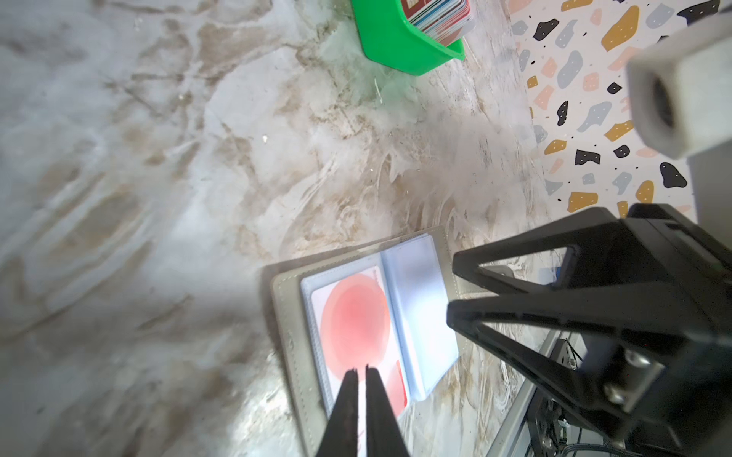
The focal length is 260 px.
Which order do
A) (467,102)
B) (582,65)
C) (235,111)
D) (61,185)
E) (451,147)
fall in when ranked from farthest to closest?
(582,65) > (467,102) > (451,147) > (235,111) > (61,185)

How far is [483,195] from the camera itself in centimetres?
30.8

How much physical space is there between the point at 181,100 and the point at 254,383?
11.8cm

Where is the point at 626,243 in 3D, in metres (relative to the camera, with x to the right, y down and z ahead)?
(0.125, 0.002, 0.122)

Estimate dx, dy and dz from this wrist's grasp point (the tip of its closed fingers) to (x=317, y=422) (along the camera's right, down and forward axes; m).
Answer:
(-0.021, 0.034, 0.034)

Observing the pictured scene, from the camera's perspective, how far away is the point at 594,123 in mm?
522

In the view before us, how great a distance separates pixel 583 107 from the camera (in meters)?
0.529

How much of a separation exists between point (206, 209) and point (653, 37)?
74.6 centimetres

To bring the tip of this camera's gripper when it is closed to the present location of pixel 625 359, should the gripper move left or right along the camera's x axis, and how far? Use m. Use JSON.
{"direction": "right", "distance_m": 0.103}

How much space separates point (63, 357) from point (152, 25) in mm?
120

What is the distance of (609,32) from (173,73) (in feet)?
2.394

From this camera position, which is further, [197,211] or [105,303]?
[197,211]

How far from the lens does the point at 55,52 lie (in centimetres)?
8.7

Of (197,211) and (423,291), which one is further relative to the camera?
(423,291)

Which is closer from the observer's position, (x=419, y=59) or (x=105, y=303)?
(x=105, y=303)

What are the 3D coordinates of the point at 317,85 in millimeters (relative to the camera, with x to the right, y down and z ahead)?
(-28, -91, 161)

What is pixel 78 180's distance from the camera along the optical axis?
86mm

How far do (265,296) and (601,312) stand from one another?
0.445ft

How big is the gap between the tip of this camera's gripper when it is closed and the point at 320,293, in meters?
0.052

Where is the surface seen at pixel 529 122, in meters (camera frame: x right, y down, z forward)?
(0.336, -0.220, 0.514)

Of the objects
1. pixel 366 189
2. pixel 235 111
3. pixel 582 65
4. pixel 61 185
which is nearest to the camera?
pixel 61 185

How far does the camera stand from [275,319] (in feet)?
0.402

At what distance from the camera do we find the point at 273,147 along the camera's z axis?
13.5 cm

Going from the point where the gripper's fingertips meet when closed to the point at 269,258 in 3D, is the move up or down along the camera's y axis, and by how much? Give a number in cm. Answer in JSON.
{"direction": "up", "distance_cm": 4.2}

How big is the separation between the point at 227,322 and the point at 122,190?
6.0 centimetres

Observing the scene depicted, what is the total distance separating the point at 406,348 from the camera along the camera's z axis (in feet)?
0.555

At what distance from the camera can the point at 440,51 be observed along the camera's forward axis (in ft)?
0.643
